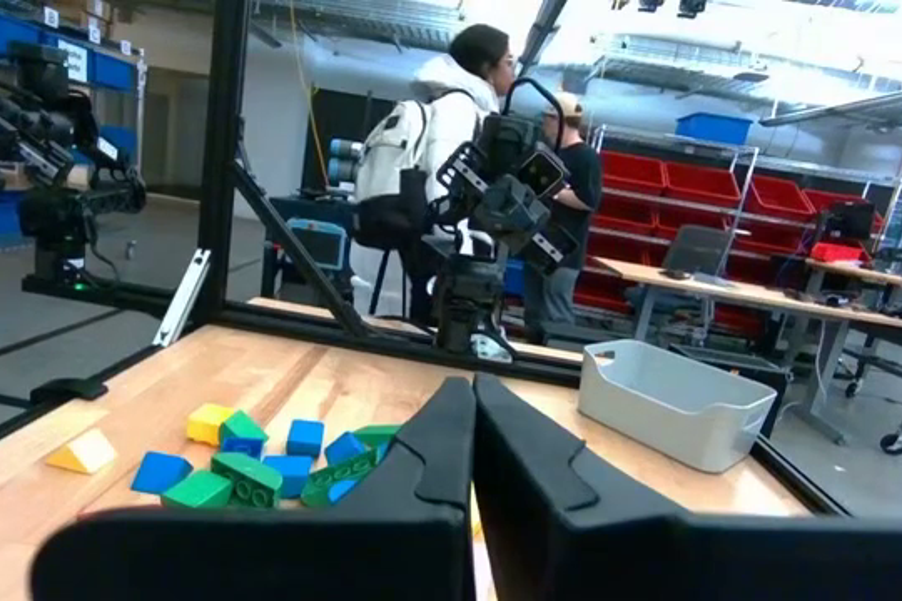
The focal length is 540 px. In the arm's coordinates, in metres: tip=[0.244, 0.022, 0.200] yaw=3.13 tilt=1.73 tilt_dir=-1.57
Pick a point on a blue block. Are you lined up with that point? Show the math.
Blue block: pixel (162, 468)
Going straight down, the gripper lands: below the picture
Gap right in the picture ≈ -0.187 m
Gap up in the picture ≈ 0.277 m
Picture right, in the arm's axes = (cos(yaw), sin(yaw)) = (cos(3.13), sin(3.13)) = (-1.000, 0.012)
Picture up, in the arm's axes = (-sin(yaw), cos(yaw)) = (-0.012, -1.000)
Move = gap right × picture right + gap up × picture up = -0.187 × (-1.000, 0.012) + 0.277 × (-0.012, -1.000) = (0.184, -0.279) m
Target = tip + move = (0.244, 0.022) + (0.184, -0.279) = (0.428, -0.257) m
Length of the move = √(0.184² + (-0.279)²) = 0.334 m
Lined up (within 0.02 m)? 0.334 ≥ 0.02, so no
